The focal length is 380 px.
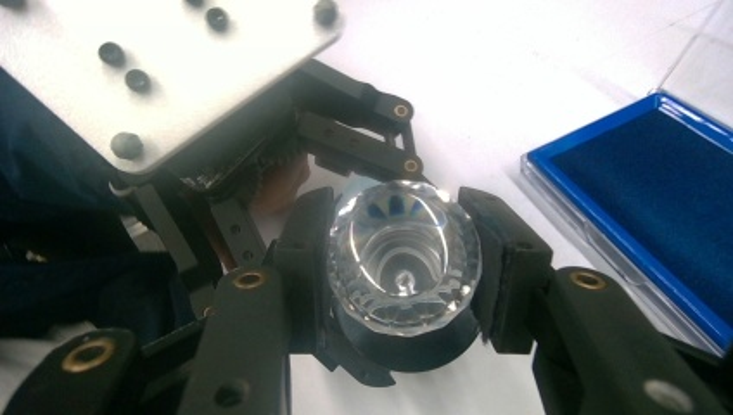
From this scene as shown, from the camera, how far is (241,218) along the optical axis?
0.433 feet

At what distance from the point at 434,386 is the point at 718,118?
0.696 ft

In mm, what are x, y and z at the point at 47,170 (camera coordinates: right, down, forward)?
(-173, -20, 203)

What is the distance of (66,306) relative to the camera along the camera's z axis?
0.864ft

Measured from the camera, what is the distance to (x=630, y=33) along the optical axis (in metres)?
0.265

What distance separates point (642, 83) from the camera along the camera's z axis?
0.235 m

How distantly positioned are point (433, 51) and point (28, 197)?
301 millimetres

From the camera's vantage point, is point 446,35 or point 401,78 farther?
point 446,35

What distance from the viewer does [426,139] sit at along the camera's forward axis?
256 mm

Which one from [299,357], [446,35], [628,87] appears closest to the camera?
[299,357]

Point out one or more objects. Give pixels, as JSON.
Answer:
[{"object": "clear faceted crystal knob", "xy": [401, 251]}, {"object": "open blue-lined clear plastic case", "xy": [645, 208]}]

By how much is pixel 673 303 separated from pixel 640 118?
105mm

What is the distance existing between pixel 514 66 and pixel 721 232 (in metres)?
0.170

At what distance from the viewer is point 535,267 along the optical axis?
0.075 meters

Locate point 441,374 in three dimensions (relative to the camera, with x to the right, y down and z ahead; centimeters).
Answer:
(3.4, 7.4, 16.7)

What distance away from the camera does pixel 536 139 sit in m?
0.231

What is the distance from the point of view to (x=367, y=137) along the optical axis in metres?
0.144

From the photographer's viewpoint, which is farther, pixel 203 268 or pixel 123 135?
pixel 203 268
